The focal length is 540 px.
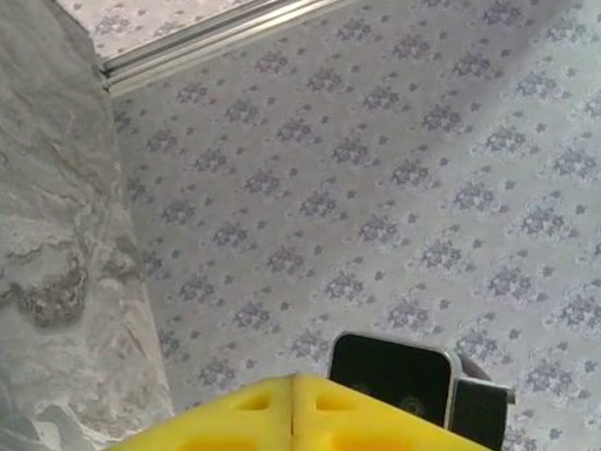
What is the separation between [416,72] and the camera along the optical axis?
2.454ft

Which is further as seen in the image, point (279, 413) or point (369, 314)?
point (369, 314)

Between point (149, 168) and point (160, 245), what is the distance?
4.74 inches

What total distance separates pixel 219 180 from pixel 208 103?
12.4 cm

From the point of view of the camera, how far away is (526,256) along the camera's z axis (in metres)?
0.672

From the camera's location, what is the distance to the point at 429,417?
18.0cm

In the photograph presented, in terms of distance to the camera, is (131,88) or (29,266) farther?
(131,88)

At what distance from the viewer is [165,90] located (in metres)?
0.819

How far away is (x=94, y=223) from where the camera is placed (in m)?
0.582

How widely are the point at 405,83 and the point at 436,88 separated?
0.044m

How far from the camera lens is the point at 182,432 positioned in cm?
7.1

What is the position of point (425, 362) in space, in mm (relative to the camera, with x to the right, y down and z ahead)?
(42, 46, 185)

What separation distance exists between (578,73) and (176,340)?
2.093ft

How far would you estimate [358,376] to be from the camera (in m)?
0.191

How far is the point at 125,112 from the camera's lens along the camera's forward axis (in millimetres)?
824

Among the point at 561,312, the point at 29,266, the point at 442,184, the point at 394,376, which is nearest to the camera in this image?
the point at 394,376

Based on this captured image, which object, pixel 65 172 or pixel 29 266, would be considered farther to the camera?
pixel 65 172

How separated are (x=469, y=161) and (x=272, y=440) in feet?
2.254

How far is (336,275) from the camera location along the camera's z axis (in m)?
0.710

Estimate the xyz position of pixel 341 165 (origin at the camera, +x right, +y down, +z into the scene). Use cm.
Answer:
(5.6, -8.2, 74.0)

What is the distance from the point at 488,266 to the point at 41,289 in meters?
0.505

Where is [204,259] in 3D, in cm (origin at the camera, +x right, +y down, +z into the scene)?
(-13.4, 4.6, 74.9)

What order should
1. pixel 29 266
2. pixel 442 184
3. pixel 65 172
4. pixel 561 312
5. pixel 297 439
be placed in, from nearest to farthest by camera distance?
pixel 297 439
pixel 29 266
pixel 65 172
pixel 561 312
pixel 442 184
